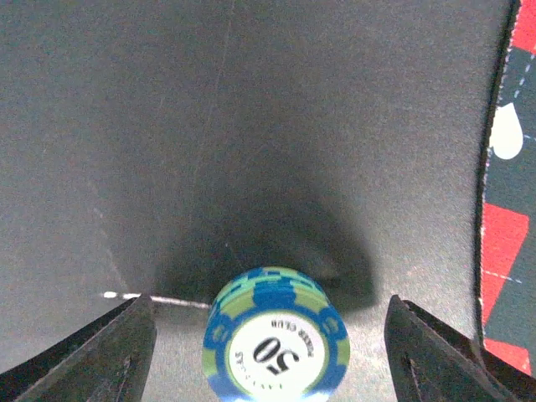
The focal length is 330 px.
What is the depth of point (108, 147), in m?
0.090
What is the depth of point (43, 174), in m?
0.091
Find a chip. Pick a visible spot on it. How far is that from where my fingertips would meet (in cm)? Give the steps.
Where the fingertips would meet: pixel (271, 316), depth ≈ 9.6 cm
Chip: pixel (276, 345), depth ≈ 8.5 cm
Forward = object depth - fingertip depth = 8.5 - 9.6 = -1.1 cm
Right of the fingertips ≈ 0.1 cm
Down from the fingertips ≈ 0.4 cm
Straight-line distance = √(forward² + right² + down²) = √((-1.1)² + 0.1² + 0.4²) = 1.2 cm
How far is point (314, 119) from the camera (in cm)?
9.1
